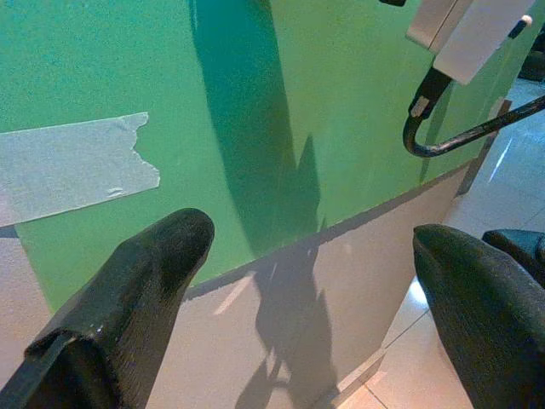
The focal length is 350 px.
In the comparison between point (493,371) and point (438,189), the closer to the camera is point (493,371).
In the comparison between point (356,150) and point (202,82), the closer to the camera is point (202,82).
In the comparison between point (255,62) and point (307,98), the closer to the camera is point (255,62).
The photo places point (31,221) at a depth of 6.8 inches.
